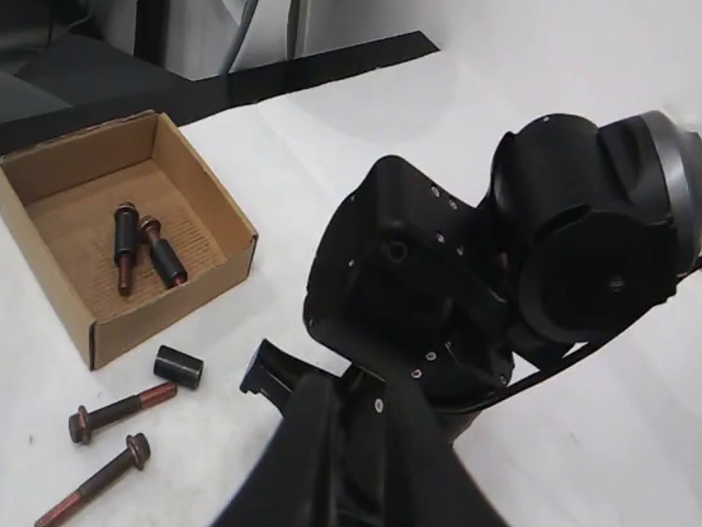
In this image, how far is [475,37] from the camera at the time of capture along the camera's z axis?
2.539 feet

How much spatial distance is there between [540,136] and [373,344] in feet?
0.376

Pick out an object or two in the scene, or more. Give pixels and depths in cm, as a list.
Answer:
- cardboard box (220, 203): 49.2 cm

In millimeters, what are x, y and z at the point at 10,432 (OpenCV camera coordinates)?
(-196, 97, 369)

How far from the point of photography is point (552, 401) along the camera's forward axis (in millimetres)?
495

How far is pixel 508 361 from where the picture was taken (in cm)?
29.1

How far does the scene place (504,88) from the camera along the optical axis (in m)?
0.763

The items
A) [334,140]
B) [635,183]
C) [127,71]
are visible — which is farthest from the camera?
[127,71]

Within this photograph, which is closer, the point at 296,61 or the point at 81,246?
the point at 81,246

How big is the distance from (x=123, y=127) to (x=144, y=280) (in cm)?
13.7

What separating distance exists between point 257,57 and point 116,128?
0.236 m

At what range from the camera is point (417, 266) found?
0.825 ft

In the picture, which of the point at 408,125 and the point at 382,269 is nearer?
the point at 382,269

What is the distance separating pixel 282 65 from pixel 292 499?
0.702 m

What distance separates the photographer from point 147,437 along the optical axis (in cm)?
38.7

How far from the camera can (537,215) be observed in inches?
9.46

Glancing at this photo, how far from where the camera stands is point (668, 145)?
23.8 centimetres

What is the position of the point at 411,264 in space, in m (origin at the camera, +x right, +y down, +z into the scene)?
(0.024, 0.000, 0.251)
